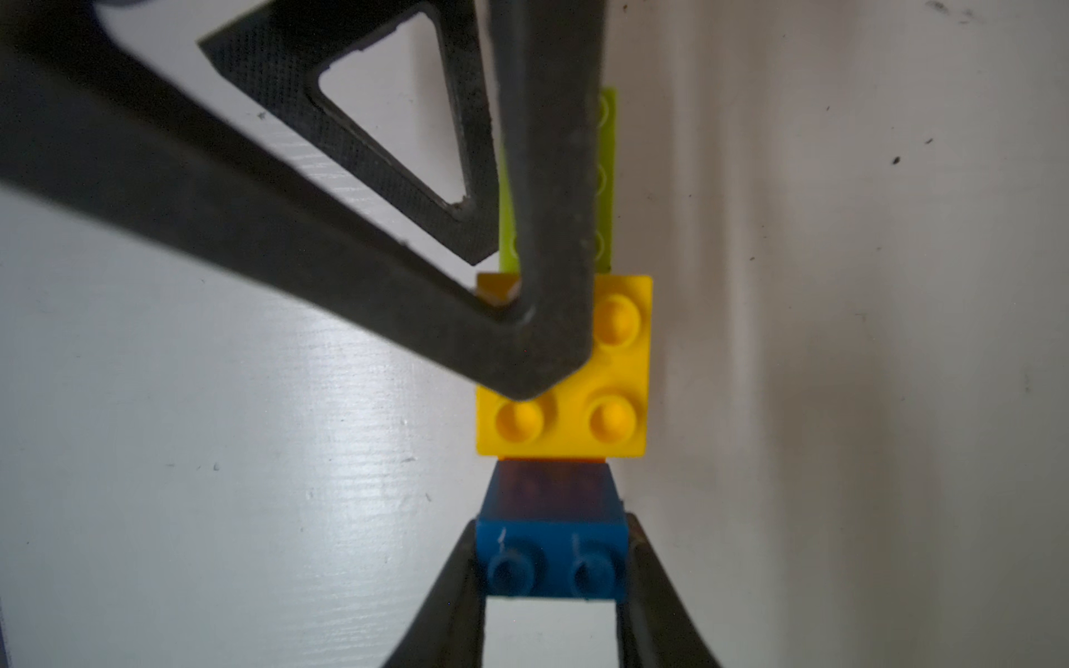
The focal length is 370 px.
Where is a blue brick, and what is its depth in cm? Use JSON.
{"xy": [551, 525], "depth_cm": 7.4}
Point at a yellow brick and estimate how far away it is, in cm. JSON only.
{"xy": [584, 421], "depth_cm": 7.1}
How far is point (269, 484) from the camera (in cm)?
16.4
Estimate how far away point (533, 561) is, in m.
0.07
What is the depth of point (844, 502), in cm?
18.3
